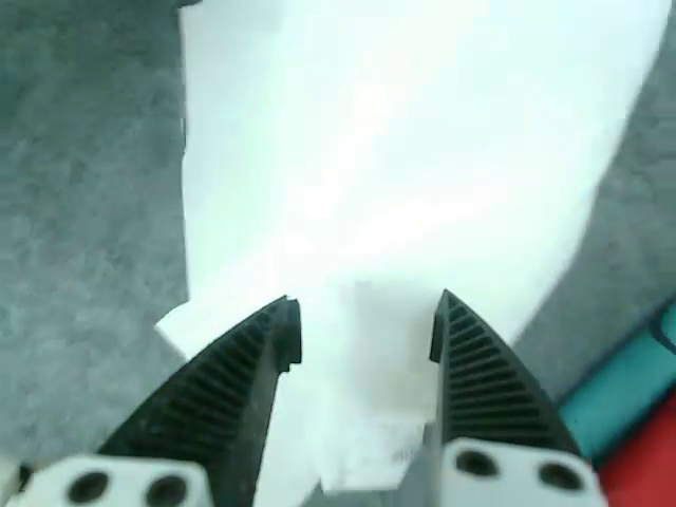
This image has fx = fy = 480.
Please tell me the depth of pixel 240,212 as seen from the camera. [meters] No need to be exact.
0.17 m
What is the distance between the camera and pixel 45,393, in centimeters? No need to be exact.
19 cm
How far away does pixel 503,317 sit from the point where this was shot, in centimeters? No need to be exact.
19 cm
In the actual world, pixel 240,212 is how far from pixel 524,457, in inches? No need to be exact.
5 in
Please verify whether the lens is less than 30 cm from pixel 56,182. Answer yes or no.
Yes
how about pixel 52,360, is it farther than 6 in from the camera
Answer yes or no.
Yes
